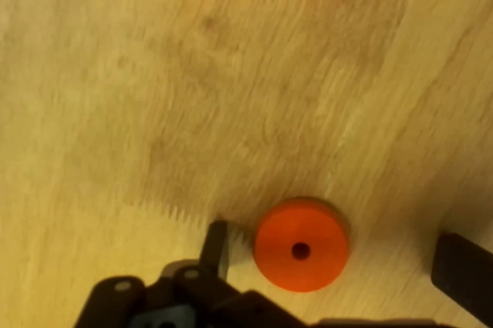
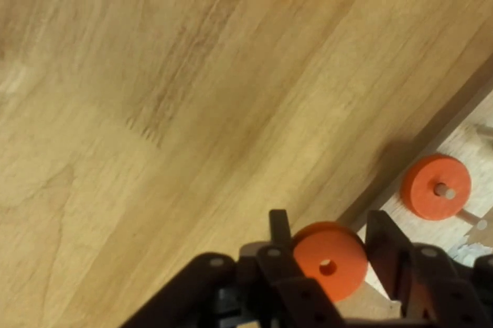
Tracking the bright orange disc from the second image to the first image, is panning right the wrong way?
yes
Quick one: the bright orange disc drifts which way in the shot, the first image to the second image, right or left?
right
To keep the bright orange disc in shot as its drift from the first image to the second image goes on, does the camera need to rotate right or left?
right
